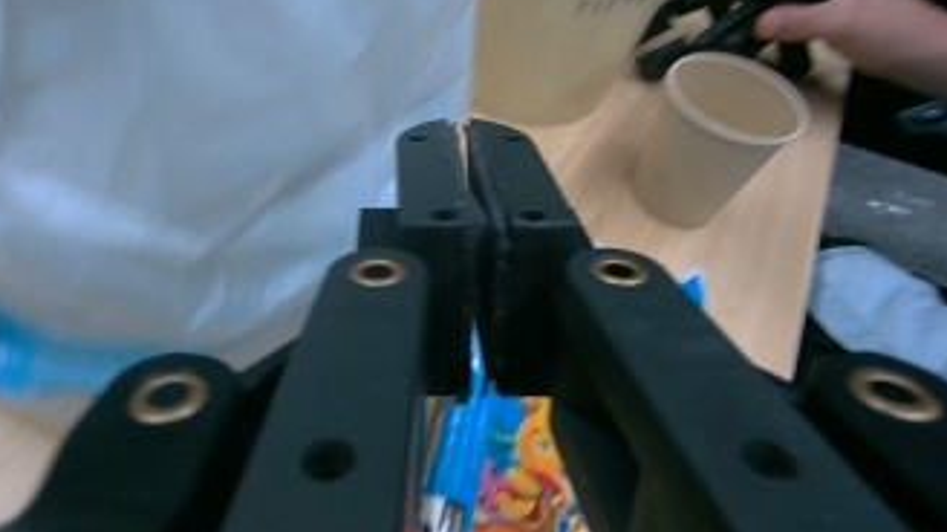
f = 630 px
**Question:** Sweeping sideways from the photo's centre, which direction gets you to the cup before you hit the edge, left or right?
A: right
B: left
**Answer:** A: right

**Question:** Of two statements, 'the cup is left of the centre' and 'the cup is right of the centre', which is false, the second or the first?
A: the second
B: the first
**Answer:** B: the first

